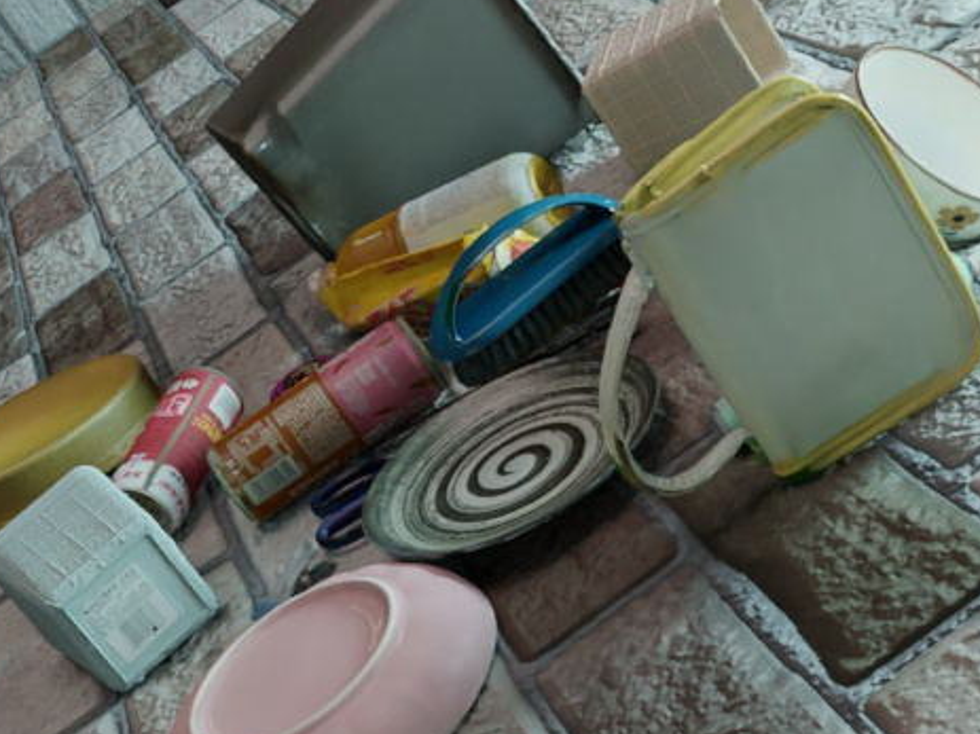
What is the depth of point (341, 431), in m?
1.157
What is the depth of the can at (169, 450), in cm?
128.0
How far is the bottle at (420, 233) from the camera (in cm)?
131.0
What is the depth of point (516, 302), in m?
1.113
